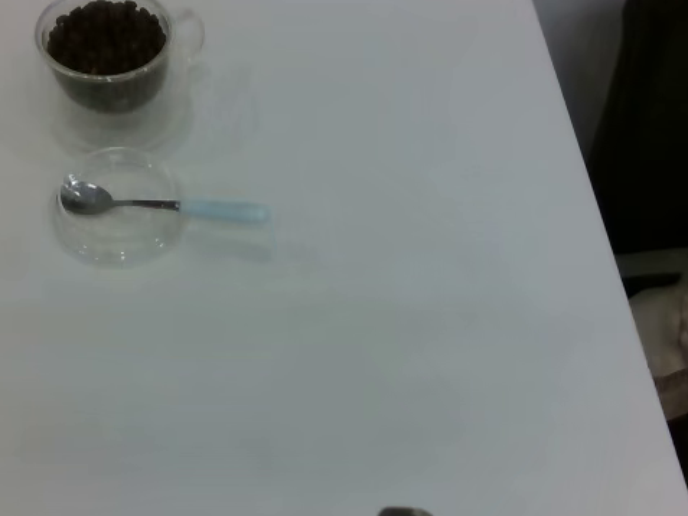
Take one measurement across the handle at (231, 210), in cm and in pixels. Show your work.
True size ≈ 5.8 cm
Edges: (181, 205), (268, 215)
Size in the image = √((268 − 181)² + (215 − 205)²) = 88 px
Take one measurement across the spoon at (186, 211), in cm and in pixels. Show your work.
True size ≈ 13.2 cm
Edges: (61, 195), (263, 221)
Size in the image = √((263 − 61)² + (221 − 195)²) = 204 px
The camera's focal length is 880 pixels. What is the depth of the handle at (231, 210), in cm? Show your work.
Distance = focal length × true size ÷ size in the image = 880 × 5.8 ÷ 88 = 58.0 cm
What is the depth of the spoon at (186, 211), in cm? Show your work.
Distance = focal length × true size ÷ size in the image = 880 × 13.2 ÷ 204 = 56.9 cm
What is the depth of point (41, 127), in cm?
60.6
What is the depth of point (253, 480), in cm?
48.1
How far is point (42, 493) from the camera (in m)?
0.47
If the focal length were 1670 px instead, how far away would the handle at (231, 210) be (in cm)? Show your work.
Distance = focal length × true size ÷ size in the image = 1670 × 5.8 ÷ 88 = 110.1 cm
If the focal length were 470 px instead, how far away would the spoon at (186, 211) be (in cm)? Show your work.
Distance = focal length × true size ÷ size in the image = 470 × 13.2 ÷ 204 = 30.4 cm
